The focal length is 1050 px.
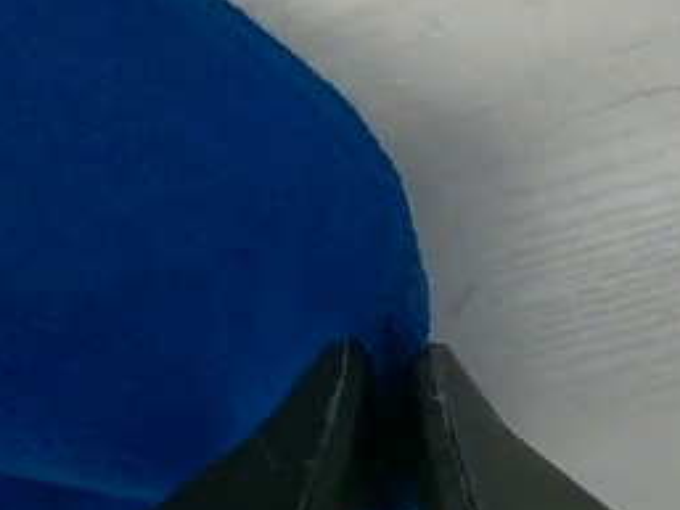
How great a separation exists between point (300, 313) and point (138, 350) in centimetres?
3.0

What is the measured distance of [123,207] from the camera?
0.179 meters

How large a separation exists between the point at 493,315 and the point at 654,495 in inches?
1.81

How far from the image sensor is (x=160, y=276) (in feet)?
0.596

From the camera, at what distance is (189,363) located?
0.184 m

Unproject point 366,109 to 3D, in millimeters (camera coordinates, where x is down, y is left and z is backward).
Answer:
(-25, -5, -179)

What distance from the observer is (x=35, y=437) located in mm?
190

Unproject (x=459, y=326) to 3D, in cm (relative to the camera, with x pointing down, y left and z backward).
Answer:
(1.3, -2.1, -18.6)

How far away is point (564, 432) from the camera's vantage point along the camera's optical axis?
0.618 ft

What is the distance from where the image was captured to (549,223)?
0.181 metres

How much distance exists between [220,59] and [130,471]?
0.247 ft

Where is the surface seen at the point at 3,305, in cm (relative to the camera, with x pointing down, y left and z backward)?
(0.9, 5.9, -18.5)

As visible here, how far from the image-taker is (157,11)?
0.172 meters

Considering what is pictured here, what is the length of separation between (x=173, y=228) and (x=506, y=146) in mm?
59

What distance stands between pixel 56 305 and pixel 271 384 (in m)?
0.040

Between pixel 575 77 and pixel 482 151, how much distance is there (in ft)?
0.066

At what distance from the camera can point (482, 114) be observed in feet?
0.585

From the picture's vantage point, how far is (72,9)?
0.173 meters
